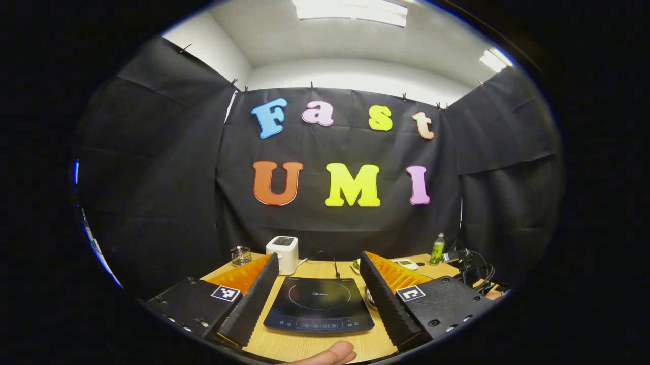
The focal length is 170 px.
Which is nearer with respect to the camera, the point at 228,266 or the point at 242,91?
the point at 228,266

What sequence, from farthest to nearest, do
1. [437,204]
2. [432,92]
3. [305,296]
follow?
[432,92]
[437,204]
[305,296]

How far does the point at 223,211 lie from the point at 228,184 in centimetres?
19.6

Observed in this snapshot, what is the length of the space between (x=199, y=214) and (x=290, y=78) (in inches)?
62.36

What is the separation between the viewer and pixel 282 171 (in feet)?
3.162

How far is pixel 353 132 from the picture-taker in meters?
1.046

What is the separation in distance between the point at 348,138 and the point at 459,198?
38.51 inches

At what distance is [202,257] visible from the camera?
0.661m

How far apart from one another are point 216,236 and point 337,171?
0.910m

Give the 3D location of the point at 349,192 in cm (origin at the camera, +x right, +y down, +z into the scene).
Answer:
(15.2, 5.0, 97.1)

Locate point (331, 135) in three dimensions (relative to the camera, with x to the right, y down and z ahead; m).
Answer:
(0.049, -0.384, 1.039)

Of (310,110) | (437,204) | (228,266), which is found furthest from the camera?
(310,110)

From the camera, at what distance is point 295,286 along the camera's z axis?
1.538 ft

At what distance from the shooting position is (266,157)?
0.967 metres

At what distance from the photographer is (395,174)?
0.999 m

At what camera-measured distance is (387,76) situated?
1.287 m

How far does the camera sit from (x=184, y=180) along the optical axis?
0.650 meters

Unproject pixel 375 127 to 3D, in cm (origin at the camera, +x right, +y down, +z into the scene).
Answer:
(37.2, -47.8, 106.5)

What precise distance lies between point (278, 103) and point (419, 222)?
54.40 inches

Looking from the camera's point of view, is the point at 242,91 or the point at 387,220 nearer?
the point at 387,220

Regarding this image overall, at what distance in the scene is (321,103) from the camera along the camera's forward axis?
3.537 feet

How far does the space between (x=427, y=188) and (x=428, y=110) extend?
33.45 inches

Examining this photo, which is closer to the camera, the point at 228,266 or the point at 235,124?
the point at 228,266
